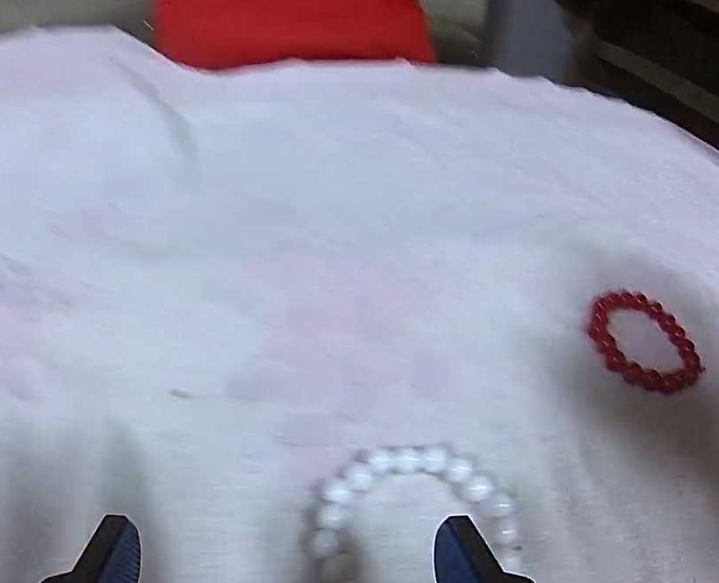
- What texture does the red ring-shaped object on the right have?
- Beaded, with small rounded beads
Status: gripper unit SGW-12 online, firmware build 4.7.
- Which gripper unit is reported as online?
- SGW-12
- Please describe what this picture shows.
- A white beaded bracelet and a red beaded bracelet lie on a white cloth-covered surface, with dark gripper tips at the bottom edge and a red object in the background.
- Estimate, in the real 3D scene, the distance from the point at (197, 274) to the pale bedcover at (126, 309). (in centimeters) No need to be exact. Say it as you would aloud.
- four centimetres
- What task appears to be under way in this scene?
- Possibly picking up a bracelet
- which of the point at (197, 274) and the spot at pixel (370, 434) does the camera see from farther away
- the point at (197, 274)
